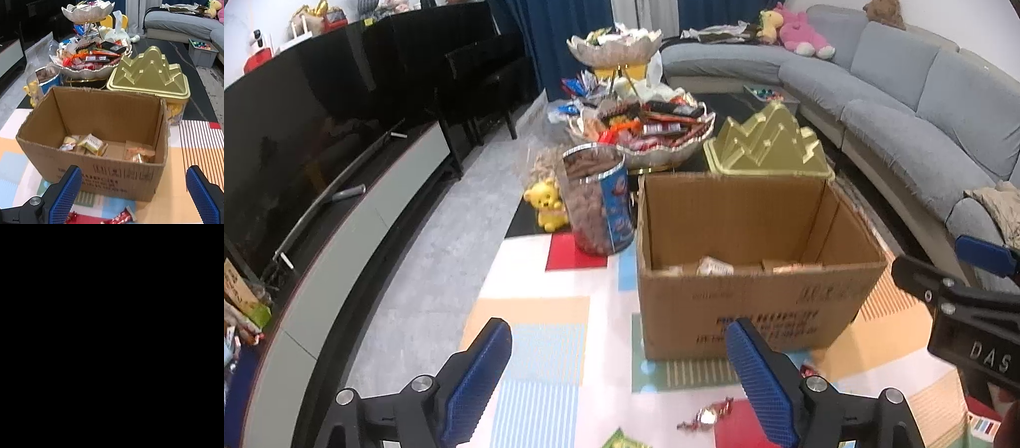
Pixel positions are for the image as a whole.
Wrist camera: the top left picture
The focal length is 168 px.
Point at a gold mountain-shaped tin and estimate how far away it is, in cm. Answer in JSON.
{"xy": [150, 75], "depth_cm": 37.9}
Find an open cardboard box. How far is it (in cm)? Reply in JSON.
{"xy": [104, 173], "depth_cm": 22.8}
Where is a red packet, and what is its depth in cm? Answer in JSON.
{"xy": [118, 221], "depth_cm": 26.3}
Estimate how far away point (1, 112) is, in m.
1.07
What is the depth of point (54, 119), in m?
0.34
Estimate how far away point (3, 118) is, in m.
1.02
